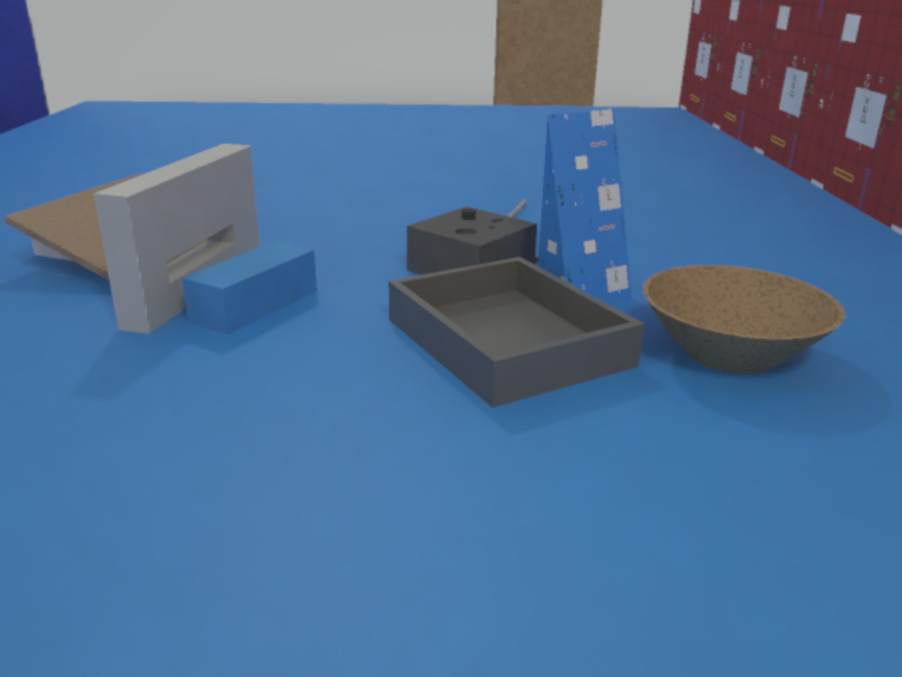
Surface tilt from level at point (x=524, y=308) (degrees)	0
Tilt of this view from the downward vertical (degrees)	65
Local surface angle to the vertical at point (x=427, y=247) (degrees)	0
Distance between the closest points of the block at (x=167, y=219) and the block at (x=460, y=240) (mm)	129
